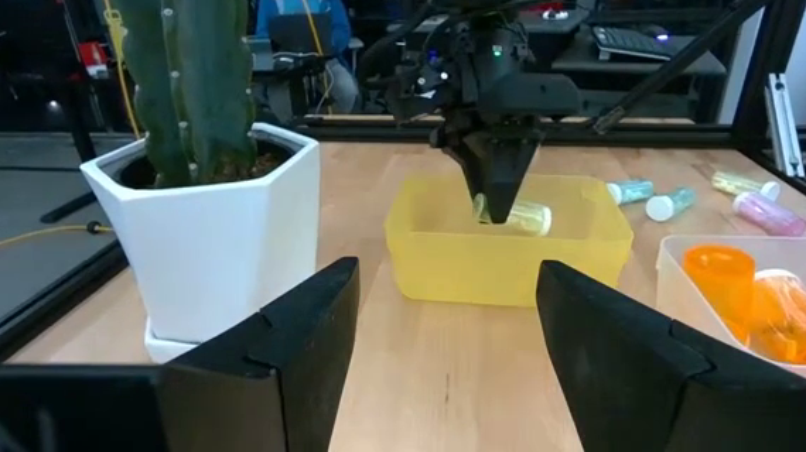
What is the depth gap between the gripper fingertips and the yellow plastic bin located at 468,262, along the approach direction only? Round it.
22 cm.
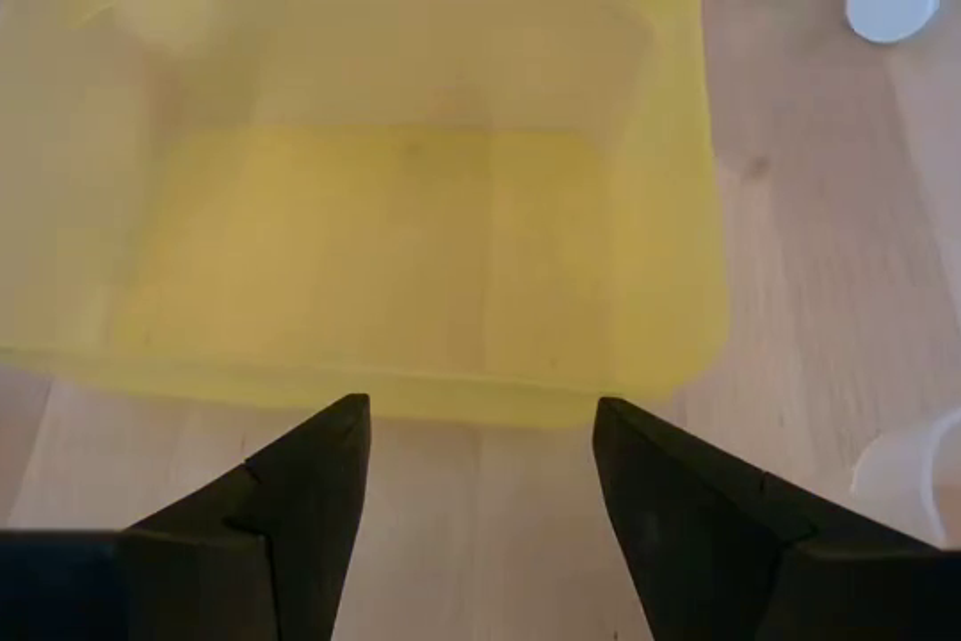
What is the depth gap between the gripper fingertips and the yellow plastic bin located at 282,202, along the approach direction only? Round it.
11 cm.
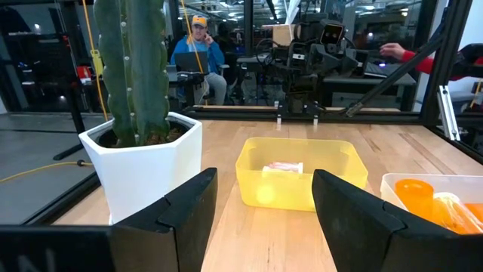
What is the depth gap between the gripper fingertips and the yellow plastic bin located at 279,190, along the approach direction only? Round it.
21 cm.
